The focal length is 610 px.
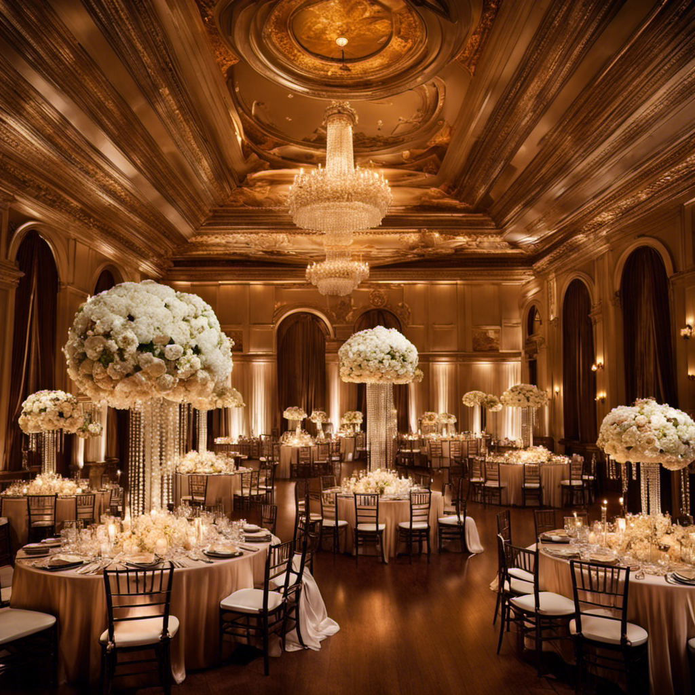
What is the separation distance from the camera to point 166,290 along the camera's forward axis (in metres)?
4.61

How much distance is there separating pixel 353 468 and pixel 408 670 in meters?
11.3

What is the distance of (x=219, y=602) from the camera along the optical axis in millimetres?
4656

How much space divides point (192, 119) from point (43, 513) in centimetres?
691

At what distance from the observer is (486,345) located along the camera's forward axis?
1853 cm

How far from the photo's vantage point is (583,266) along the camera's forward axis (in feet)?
45.8

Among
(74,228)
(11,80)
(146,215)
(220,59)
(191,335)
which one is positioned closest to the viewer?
(191,335)

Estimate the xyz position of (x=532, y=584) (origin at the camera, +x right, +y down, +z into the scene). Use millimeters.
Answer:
(1570, 2014, 5160)

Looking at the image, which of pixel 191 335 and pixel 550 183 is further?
pixel 550 183

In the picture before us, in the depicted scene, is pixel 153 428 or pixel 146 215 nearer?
pixel 153 428

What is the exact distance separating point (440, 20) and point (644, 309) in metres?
6.25

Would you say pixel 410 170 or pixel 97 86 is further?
pixel 410 170

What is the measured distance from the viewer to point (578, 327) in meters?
14.4

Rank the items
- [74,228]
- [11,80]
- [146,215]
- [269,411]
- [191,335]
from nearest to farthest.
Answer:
[191,335]
[11,80]
[74,228]
[146,215]
[269,411]

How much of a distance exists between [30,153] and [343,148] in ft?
16.1

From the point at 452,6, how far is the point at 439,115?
396cm

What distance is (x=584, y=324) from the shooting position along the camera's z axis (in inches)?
555

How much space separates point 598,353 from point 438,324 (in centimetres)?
641

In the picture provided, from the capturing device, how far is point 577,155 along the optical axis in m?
10.8

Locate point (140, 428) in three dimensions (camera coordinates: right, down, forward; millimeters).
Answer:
(-1753, 688, 5156)

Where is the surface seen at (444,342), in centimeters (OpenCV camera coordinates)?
(299, -16, 1869)

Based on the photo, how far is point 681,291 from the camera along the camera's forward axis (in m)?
9.81

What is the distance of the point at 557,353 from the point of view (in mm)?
15531
